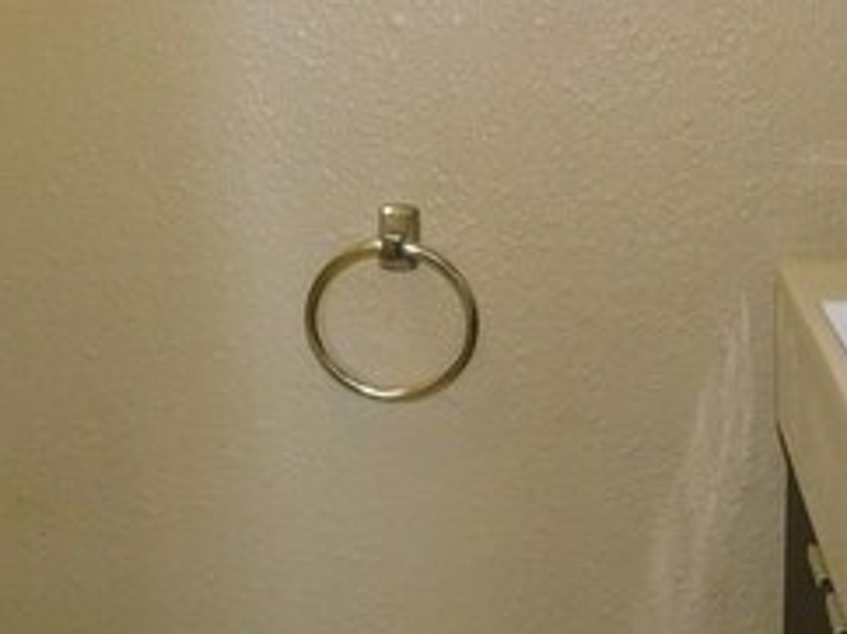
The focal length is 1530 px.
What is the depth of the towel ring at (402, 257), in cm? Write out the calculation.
Edges: (452, 260), (331, 381)
Actual size: about 17.4 cm
Size in pixels = sqrt((452 - 331)^2 + (381 - 260)^2) = 171 px
Distance = focal length * actual size / size in pixels = 1530 * 17.4 / 171 = 155.7 cm
